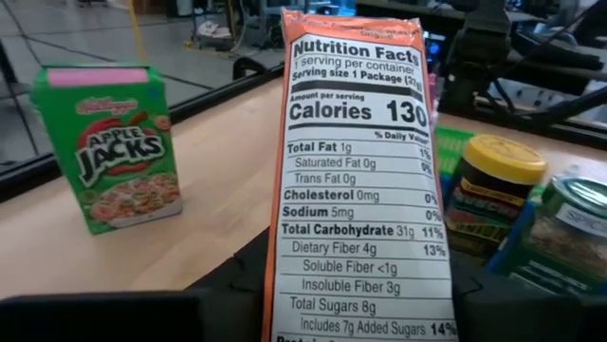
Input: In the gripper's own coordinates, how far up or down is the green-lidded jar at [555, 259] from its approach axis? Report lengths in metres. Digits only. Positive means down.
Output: 0.046
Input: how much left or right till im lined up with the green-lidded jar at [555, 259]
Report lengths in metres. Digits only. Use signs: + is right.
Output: 0.126
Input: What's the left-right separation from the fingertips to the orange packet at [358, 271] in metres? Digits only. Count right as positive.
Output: 0.001
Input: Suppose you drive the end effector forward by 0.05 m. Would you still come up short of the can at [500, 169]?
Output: Yes
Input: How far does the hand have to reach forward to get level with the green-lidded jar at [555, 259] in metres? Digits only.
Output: 0.045
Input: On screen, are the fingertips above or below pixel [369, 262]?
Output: Above
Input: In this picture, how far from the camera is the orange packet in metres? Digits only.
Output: 0.063
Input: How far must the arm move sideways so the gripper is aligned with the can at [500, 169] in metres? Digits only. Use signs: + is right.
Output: 0.108
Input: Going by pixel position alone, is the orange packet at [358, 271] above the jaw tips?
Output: No
